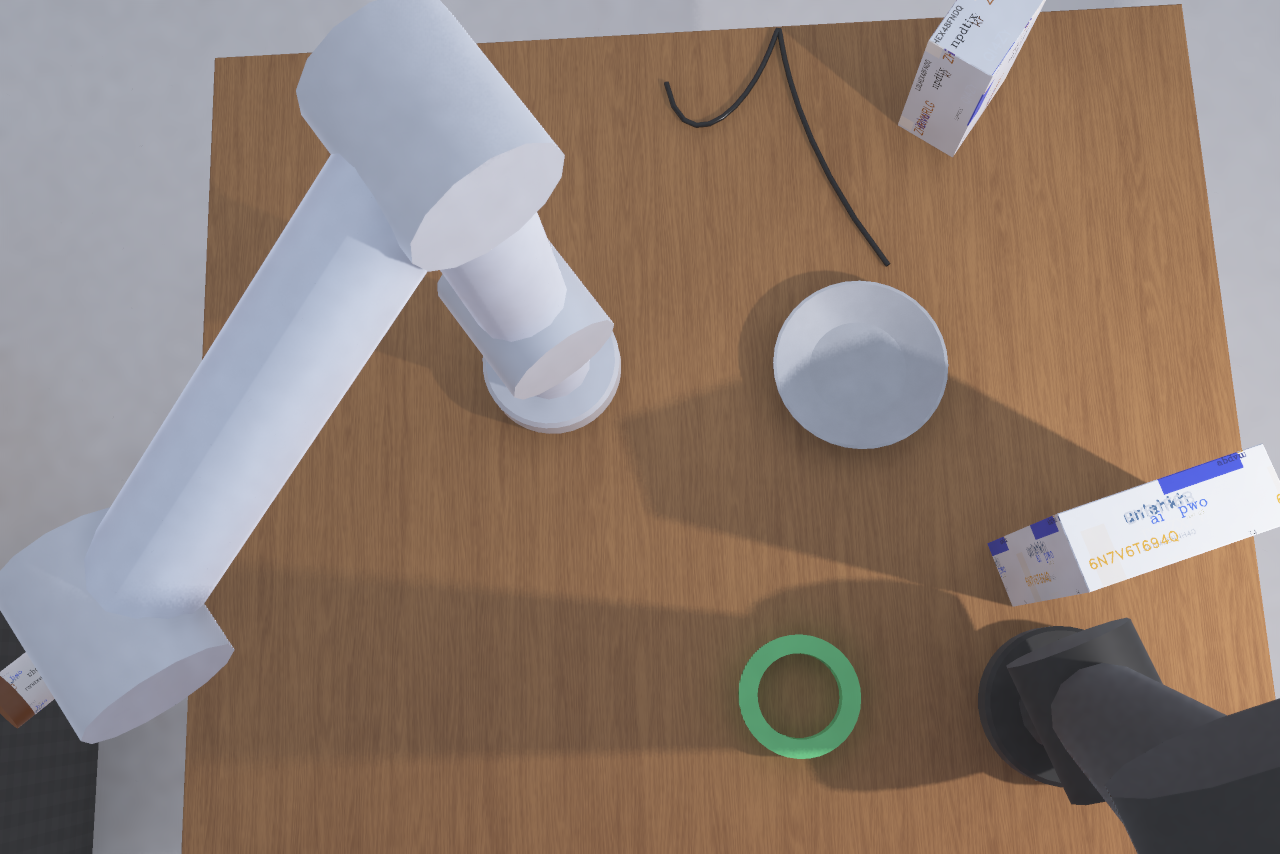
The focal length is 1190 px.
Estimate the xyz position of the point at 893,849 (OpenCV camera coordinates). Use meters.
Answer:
(0.227, 0.378, 1.062)

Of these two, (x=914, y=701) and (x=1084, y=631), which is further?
(x=914, y=701)

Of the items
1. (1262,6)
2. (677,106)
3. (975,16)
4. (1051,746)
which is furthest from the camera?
(1262,6)

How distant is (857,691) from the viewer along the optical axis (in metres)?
1.067

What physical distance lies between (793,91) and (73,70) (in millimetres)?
1669

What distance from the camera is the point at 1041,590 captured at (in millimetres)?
995

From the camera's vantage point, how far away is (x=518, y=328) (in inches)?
35.05

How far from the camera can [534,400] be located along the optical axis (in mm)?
1124

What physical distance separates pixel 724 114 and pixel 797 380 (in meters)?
0.287

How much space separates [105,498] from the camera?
210.0 cm

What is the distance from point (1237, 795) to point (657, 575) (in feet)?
2.508

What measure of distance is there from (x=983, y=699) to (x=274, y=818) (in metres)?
0.655

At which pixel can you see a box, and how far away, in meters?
[1141, 528], 0.888 meters

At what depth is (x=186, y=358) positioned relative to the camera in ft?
7.033

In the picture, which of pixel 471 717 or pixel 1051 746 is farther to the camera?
pixel 471 717

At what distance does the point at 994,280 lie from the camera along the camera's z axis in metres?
1.161

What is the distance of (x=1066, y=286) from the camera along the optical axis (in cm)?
115.6

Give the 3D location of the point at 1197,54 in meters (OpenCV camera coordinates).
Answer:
(1.015, -0.678, 2.161)
